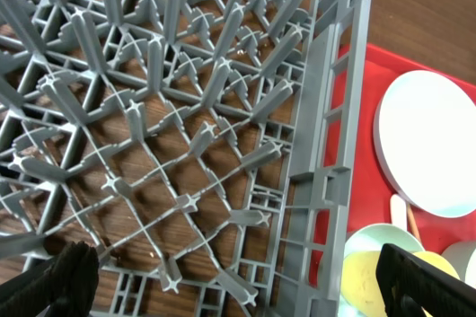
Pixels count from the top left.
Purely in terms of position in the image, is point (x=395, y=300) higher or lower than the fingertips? Lower
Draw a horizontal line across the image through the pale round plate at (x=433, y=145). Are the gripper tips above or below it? Below
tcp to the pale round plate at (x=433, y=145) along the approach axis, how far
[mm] 272 millimeters
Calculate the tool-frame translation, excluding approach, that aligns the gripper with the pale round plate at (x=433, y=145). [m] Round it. Right by 0.25 meters and down by 0.08 meters
